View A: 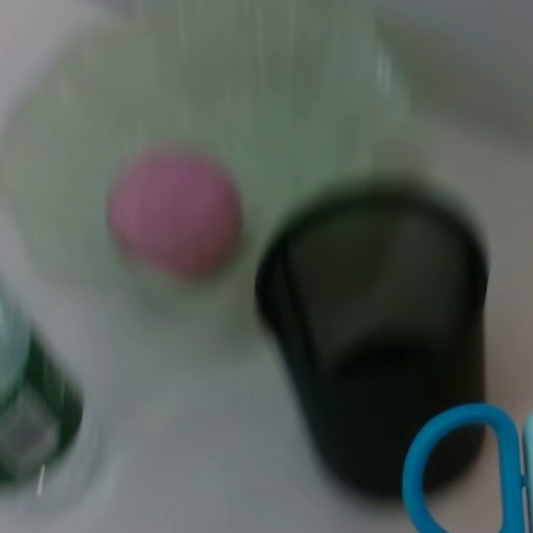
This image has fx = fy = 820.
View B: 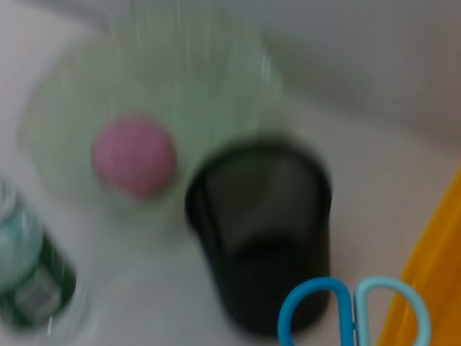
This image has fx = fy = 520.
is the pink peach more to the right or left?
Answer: left
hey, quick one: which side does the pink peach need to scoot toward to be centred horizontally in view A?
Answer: right
